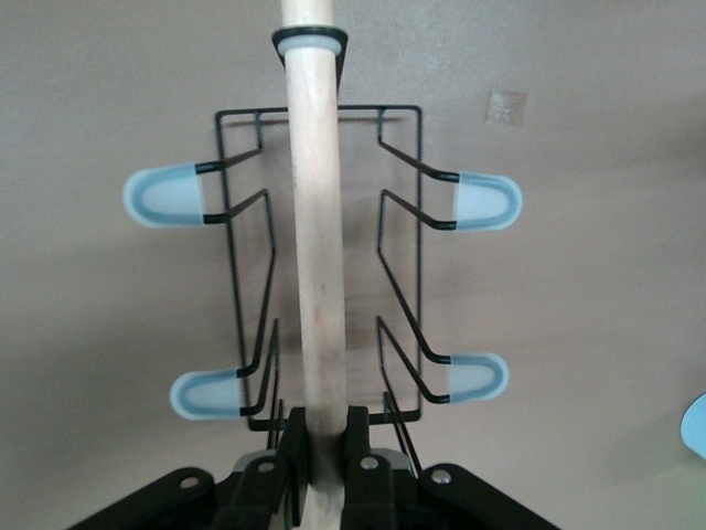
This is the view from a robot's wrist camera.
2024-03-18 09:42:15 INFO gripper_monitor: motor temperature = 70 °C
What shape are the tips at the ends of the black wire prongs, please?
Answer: Rounded, U-shaped
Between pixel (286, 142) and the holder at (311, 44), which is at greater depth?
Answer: pixel (286, 142)
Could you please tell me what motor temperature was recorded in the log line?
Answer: The log line recorded a motor temperature of 70 °C.
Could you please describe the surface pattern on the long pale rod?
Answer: It has a faint, light wood-like grain.
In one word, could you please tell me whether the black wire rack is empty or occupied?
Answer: Occupied
